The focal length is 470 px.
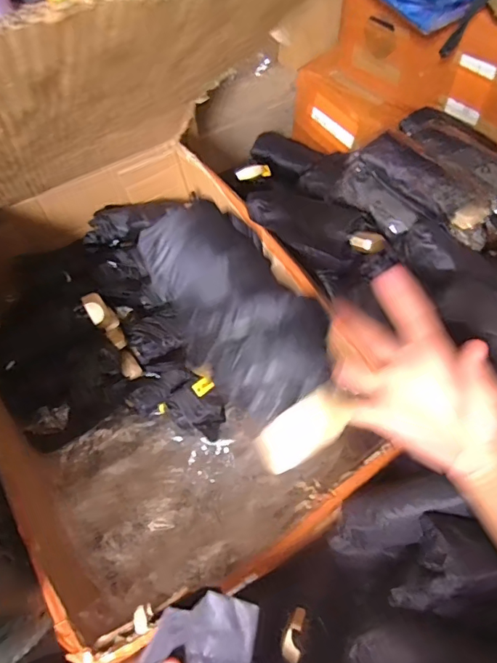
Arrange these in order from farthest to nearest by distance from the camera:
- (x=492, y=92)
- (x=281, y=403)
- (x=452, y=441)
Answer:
(x=492, y=92)
(x=452, y=441)
(x=281, y=403)

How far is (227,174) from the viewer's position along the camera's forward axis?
2.429ft

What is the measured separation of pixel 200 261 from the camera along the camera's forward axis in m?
0.296

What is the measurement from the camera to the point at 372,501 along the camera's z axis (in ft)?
1.498

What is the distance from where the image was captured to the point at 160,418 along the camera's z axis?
2.213ft

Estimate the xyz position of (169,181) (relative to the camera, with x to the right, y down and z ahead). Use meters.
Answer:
(-0.126, -0.239, 0.757)

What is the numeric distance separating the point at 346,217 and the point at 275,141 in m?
0.395

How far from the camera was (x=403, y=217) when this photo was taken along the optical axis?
1.863ft

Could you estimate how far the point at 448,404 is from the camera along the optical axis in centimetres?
34.9

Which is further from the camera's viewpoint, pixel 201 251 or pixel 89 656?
pixel 89 656

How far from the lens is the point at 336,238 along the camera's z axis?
1.761ft

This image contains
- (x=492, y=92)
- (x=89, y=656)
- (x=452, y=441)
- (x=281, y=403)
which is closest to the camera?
(x=281, y=403)

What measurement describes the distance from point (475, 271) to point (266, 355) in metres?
0.366

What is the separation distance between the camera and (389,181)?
1.905 feet

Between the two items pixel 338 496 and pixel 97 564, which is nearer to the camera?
pixel 338 496

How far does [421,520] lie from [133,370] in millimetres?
403

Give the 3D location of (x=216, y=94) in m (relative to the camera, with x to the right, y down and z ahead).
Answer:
(-0.062, -0.466, 0.932)

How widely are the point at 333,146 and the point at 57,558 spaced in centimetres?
72.1

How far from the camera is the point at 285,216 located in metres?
0.567

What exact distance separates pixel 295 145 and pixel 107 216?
14.89 inches

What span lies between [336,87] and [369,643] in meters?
0.749

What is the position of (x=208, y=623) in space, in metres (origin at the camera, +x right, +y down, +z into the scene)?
(-0.025, 0.181, 0.294)
